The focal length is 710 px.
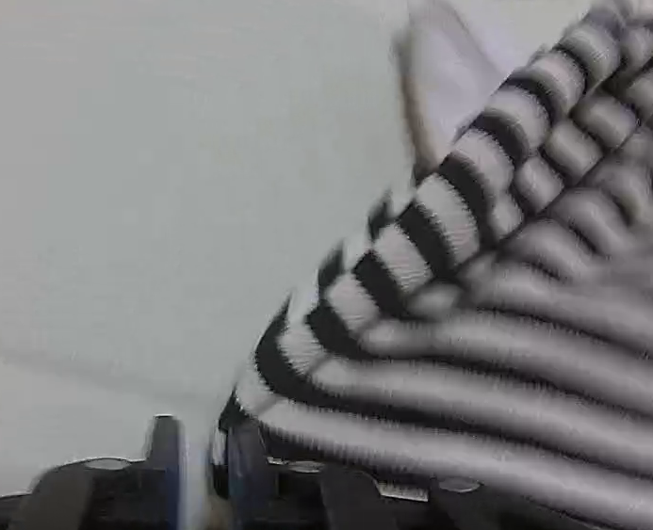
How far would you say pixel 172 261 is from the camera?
0.204 m

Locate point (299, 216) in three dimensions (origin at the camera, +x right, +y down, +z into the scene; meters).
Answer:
(-0.008, -0.015, 0.219)

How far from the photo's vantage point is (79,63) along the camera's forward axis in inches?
8.69

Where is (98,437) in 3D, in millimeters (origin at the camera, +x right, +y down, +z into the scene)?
(-61, 48, 180)

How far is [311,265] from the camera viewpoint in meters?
0.214

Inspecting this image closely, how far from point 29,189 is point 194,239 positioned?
0.054m

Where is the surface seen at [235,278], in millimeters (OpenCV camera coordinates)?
(-27, 4, 207)

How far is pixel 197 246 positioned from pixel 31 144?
64mm

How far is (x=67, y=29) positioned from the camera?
0.224 m

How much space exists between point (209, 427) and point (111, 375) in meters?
0.031

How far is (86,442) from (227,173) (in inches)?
3.70

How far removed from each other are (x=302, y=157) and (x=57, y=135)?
8.0 centimetres

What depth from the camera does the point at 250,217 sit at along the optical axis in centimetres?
21.5

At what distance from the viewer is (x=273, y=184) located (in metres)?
0.221

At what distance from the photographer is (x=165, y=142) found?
21.7 centimetres

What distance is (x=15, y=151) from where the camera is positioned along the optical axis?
204 mm

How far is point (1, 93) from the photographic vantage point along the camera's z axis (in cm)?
21.0

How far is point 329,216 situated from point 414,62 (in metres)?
0.072
